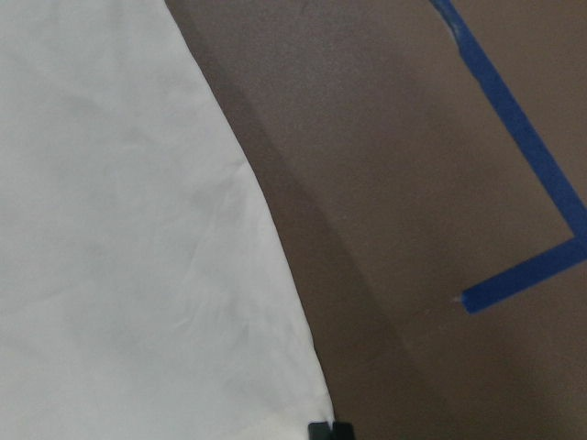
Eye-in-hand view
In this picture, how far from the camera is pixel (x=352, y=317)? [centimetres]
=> Roughly 18.5 cm.
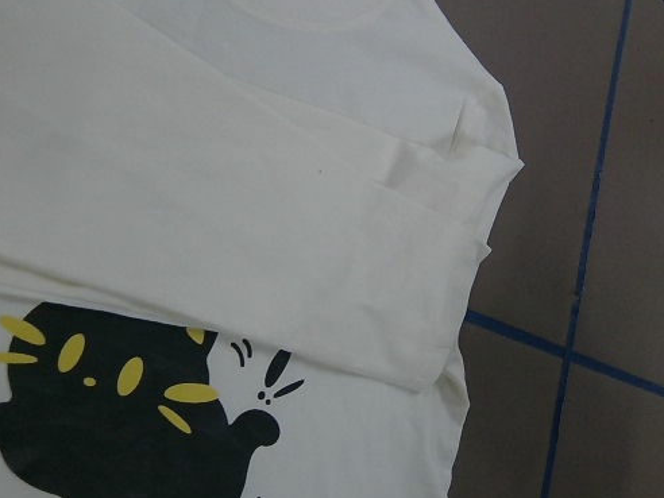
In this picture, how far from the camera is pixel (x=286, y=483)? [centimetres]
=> Roughly 37.2 cm.
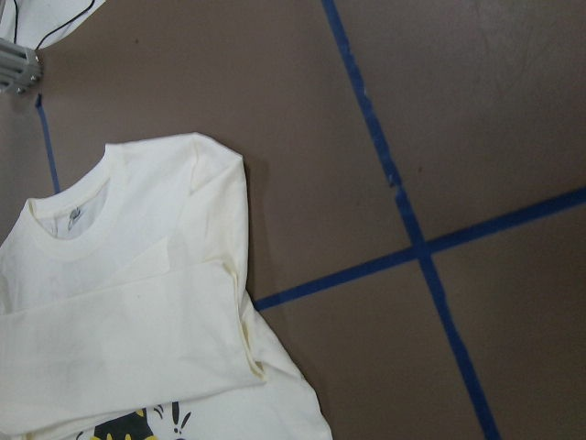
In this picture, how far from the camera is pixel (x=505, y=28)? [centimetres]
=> Roughly 29.3 cm.
